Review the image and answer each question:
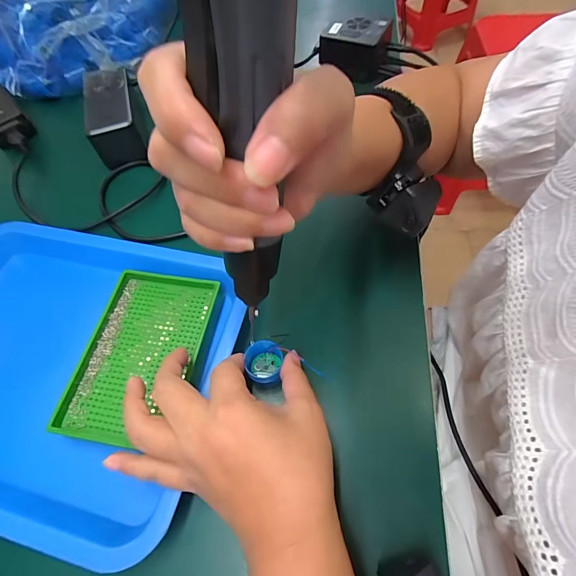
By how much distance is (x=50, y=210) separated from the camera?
47.1cm

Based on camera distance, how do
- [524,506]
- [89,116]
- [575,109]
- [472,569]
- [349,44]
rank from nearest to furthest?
[524,506] < [575,109] < [472,569] < [89,116] < [349,44]

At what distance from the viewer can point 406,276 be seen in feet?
1.059

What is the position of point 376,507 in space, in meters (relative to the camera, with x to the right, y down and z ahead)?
(0.059, 0.146, 0.236)

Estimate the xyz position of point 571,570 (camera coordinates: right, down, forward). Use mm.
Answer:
(127, 126, 159)

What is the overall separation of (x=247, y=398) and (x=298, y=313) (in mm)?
130

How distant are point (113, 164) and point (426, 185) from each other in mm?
353

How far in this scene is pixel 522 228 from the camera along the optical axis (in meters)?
0.237

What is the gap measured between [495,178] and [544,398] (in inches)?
6.38

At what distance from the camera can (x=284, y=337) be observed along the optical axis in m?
0.313

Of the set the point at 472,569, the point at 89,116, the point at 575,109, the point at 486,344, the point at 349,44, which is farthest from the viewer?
the point at 349,44

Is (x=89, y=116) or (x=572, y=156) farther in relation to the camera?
(x=89, y=116)

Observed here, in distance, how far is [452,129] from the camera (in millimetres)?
294

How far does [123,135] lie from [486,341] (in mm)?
416

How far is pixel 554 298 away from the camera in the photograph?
0.206 metres

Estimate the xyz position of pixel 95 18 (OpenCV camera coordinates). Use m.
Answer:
(-0.259, -0.364, 0.480)

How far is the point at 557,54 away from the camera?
8.37 inches

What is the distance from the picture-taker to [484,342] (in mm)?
264

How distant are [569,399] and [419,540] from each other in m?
0.127

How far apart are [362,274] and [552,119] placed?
0.171m

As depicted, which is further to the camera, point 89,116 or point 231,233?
point 89,116

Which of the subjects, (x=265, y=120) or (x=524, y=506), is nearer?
(x=265, y=120)

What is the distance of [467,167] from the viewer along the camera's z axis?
315mm
